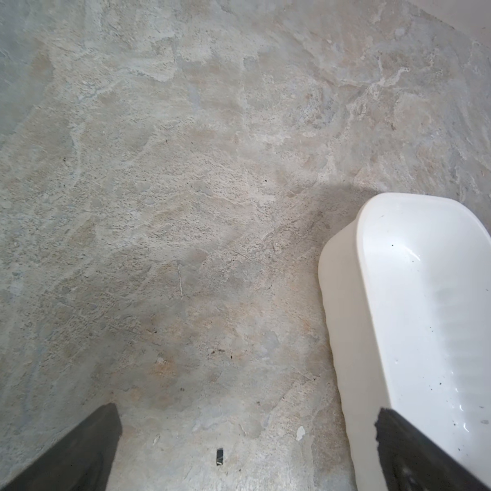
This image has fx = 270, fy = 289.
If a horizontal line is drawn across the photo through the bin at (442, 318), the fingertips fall below it.
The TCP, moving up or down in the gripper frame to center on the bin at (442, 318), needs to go 9.9 centimetres down.
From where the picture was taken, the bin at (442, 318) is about 28.1 centimetres away.
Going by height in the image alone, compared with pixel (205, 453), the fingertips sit higher.
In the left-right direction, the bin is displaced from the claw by 19.1 centimetres right.
